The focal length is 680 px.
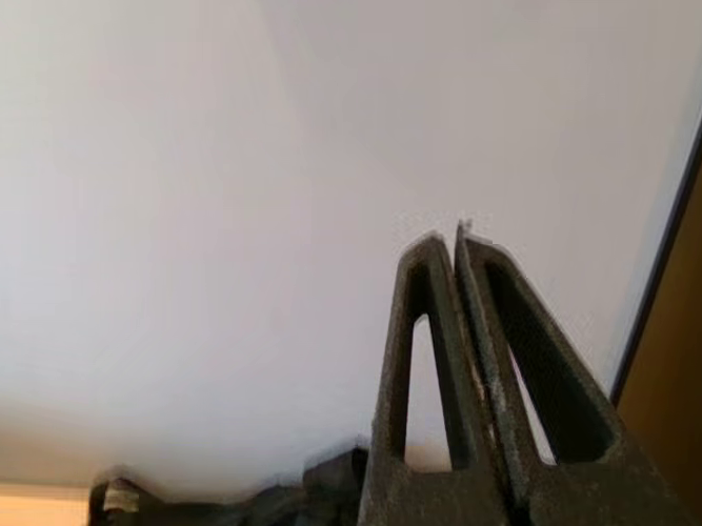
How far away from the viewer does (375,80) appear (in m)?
0.59

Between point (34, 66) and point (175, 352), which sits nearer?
point (34, 66)

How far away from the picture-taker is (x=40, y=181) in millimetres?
678

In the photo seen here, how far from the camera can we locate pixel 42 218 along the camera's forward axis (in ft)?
2.30

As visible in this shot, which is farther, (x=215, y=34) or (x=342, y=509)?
(x=342, y=509)

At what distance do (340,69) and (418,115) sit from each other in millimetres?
79

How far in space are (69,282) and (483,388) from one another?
28.47 inches

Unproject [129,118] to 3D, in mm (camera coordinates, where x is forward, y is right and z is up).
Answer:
(635, -203, 133)

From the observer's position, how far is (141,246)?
712mm

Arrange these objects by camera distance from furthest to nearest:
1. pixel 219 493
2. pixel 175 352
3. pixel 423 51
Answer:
pixel 219 493 → pixel 175 352 → pixel 423 51

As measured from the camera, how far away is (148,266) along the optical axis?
72.5 cm

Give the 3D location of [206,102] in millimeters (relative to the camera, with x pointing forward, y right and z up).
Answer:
(619, -129, 144)

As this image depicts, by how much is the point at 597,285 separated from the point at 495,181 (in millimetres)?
164

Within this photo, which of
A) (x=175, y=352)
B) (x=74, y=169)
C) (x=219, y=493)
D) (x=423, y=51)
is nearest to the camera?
(x=423, y=51)

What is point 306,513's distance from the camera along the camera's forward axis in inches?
30.11

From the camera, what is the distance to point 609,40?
1.830ft

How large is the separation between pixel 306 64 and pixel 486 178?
193mm

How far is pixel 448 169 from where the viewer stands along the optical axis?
25.02 inches

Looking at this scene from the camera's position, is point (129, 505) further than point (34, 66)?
Yes

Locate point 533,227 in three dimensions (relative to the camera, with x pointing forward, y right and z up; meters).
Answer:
(0.661, 0.177, 0.034)

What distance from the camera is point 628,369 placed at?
0.74 meters

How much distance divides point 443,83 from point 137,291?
15.50 inches

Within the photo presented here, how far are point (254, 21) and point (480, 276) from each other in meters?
0.52
